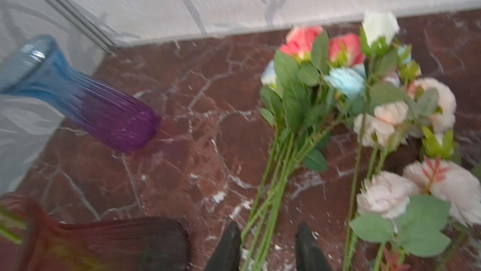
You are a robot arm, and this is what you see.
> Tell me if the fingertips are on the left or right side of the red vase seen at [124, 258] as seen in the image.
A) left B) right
B
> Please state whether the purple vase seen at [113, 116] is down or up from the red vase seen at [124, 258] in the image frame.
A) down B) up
B
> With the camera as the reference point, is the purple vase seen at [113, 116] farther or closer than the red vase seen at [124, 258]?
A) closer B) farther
B
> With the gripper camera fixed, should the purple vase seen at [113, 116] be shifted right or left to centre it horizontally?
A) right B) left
A
